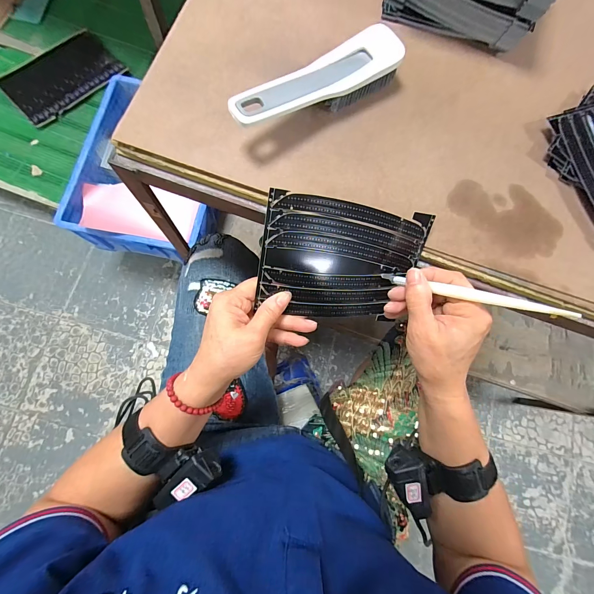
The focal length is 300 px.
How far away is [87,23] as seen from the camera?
1.087m

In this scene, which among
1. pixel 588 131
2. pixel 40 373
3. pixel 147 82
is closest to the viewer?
pixel 147 82

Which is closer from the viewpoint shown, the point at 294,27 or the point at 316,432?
the point at 294,27

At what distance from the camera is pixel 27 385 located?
3.087 feet

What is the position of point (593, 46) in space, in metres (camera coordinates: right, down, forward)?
(0.382, -0.323, 0.385)

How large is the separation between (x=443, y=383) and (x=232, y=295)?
203mm

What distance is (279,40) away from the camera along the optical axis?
13.09 inches

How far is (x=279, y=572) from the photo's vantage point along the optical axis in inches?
7.49

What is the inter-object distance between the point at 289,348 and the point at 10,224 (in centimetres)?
106.4

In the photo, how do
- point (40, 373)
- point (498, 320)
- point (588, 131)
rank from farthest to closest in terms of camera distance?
point (40, 373)
point (498, 320)
point (588, 131)

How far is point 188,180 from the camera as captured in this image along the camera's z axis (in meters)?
0.298

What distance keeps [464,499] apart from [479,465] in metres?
0.038

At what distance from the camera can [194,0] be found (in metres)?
0.325

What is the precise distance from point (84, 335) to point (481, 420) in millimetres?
1362

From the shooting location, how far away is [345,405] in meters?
0.500

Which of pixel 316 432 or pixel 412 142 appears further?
pixel 316 432

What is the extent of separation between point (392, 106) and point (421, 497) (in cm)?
40.7

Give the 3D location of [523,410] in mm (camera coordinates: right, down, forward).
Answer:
(771, 387, 1019)

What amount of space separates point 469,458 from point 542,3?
0.465 meters

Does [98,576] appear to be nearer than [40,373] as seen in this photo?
Yes

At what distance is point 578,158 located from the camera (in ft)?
1.072

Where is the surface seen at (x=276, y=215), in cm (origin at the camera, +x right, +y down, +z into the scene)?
(-1.8, -7.0, 25.8)

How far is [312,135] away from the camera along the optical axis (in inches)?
12.19
